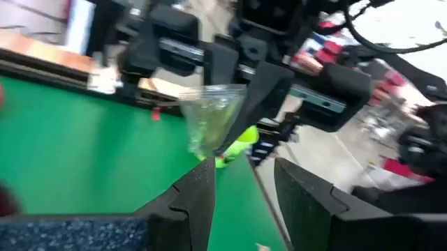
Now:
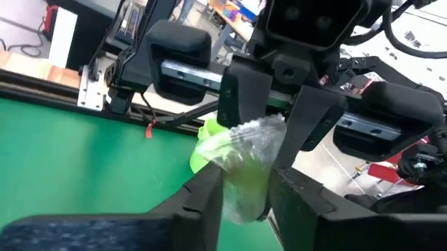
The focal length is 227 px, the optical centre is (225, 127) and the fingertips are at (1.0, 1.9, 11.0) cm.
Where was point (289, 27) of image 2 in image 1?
[256, 14]
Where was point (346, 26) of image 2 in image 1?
[294, 15]
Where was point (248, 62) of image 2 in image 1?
[226, 41]
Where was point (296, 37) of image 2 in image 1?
[261, 23]
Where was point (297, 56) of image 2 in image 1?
[261, 38]
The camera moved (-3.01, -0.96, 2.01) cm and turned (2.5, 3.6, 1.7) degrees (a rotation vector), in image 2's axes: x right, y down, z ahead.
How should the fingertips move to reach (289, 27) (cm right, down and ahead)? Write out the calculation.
Match in image 1: (256, 14)
Lens distortion: small
Without the rotation = (256, 14) rotated by (-2.5, -3.6, -1.7) degrees = (238, 26)
Parallax in x = 238 − 289 = -51 px
Pixels from centre = 238 − 225 = 13 px
Depth = (focal length × move right − pixels from centre × move ahead) ÷ parallax = (227 × (-3.01) − 13 × 2.01) ÷ (-51) = (-683.27 − 26.13) ÷ (-51) = -709.4 ÷ (-51) = 13.9 cm
Right of the camera = (x − centre x) × depth ÷ focal length = (289 − 225) × 13.9 ÷ 227 = 3.9 cm
Down from the camera = (y − centre y) × depth ÷ focal length = (27 − 127) × 13.9 ÷ 227 = -6.1 cm
From the fingertips = (right, down, depth) − fingertips = (3.9, -6.1, 13.9) − (1.0, 1.9, 11.0) = (2.9, -8.0, 2.9) cm
If I closed now, would that point be between the fingertips? no
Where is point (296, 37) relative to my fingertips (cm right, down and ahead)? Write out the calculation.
Match in image 1: (261, 23)
Lens distortion: small
Without the rotation = (261, 23) rotated by (-2.5, -3.6, -1.7) degrees = (243, 35)
Parallax in x = 243 − 296 = -53 px
Pixels from centre = 243 − 225 = 18 px
Depth = (focal length × move right − pixels from centre × move ahead) ÷ parallax = (227 × (-3.01) − 18 × 2.01) ÷ (-53) = (-683.27 − 36.18) ÷ (-53) = -719.45 ÷ (-53) = 13.6 cm
Right of the camera = (x − centre x) × depth ÷ focal length = (296 − 225) × 13.6 ÷ 227 = 4.3 cm
Down from the camera = (y − centre y) × depth ÷ focal length = (37 − 127) × 13.6 ÷ 227 = -5.4 cm
From the fingertips = (right, down, depth) − fingertips = (4.3, -5.4, 13.6) − (1.0, 1.9, 11.0) = (3.3, -7.3, 2.6) cm
If I closed now, would that point be between the fingertips? no
